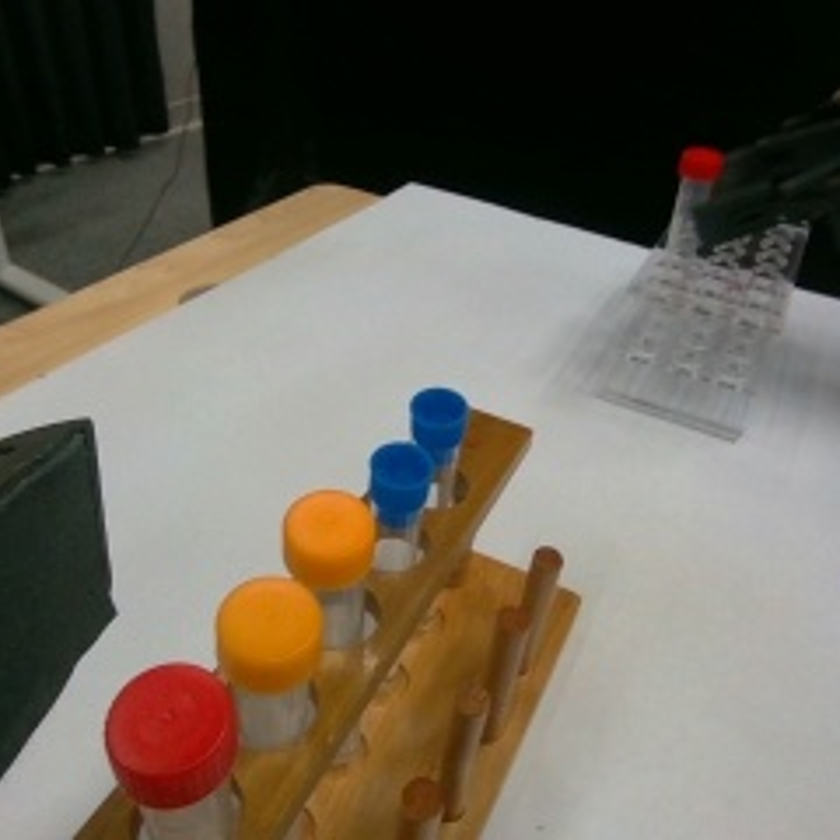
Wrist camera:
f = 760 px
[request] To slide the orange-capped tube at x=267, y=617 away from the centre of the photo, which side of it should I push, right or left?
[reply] right
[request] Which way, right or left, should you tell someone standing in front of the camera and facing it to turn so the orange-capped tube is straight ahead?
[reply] right
